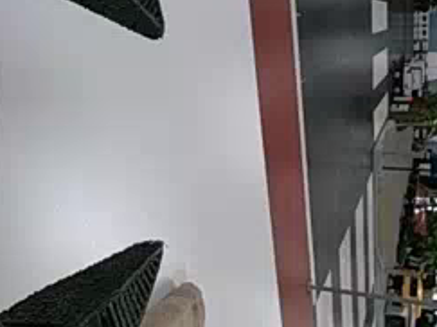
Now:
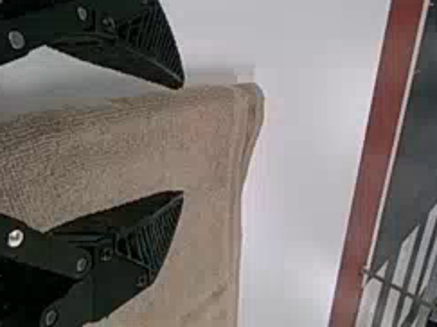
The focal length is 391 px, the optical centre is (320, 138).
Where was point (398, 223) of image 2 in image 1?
[329, 231]
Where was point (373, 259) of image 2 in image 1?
[316, 273]
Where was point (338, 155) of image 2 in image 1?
[236, 139]
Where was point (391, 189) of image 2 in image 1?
[312, 200]
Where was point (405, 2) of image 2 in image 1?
[273, 18]
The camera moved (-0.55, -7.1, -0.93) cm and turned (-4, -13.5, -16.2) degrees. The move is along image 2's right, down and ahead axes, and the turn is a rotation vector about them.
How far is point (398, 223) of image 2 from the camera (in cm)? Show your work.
Same point in image 1: (329, 231)
Lens distortion: small
Corrected for the turn = (329, 231) rotated by (4, 13.5, 16.2) degrees = (398, 217)
Parallax in y = 217 − 223 = -6 px, too small to triangulate
Depth ≈ 424.1 cm
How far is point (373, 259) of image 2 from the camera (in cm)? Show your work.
Same point in image 1: (316, 273)
Lens distortion: small
Corrected for the turn = (316, 273) rotated by (4, 13.5, 16.2) degrees = (373, 252)
Parallax in y = 252 − 259 = -7 px, too small to triangulate
Depth ≈ 391.5 cm
